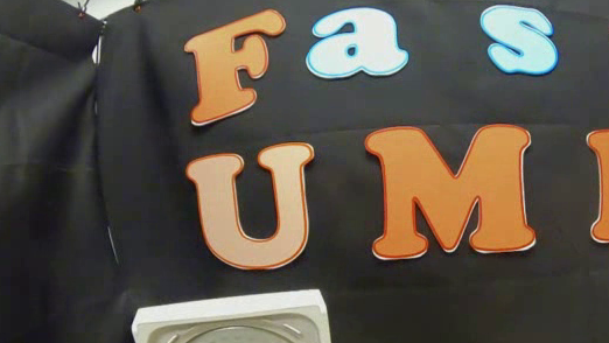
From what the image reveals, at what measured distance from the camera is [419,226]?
745 millimetres

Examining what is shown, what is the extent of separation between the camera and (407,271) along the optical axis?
73.5 centimetres

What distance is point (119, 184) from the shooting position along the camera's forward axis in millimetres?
959

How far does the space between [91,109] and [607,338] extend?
1554mm

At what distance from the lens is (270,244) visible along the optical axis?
829 millimetres

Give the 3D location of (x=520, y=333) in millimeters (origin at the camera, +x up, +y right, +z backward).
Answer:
(-386, 476, -646)

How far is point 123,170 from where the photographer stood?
962 mm

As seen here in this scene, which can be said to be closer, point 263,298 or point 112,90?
point 263,298

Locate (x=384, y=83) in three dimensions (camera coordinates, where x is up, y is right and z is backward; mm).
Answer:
(232, 170, -814)

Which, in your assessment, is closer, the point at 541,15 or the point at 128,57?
the point at 541,15

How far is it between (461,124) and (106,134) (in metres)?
0.931

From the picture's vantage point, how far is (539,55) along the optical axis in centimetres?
73.7

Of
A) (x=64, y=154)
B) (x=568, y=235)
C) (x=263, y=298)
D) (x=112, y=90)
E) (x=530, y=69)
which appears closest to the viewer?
(x=263, y=298)

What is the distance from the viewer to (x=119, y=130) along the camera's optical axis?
980mm

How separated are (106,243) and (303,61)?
73.4 centimetres

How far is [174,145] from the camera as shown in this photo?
0.941 metres

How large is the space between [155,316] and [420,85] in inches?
28.32

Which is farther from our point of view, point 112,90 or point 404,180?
point 112,90

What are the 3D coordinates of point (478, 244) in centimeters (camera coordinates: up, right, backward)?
(-16.2, 36.4, -70.4)

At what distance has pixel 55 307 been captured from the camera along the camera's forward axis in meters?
0.663

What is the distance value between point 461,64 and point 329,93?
30.9cm

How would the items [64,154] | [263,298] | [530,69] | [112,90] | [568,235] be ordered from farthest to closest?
[112,90], [64,154], [530,69], [568,235], [263,298]

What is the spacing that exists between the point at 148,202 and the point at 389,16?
0.802 meters
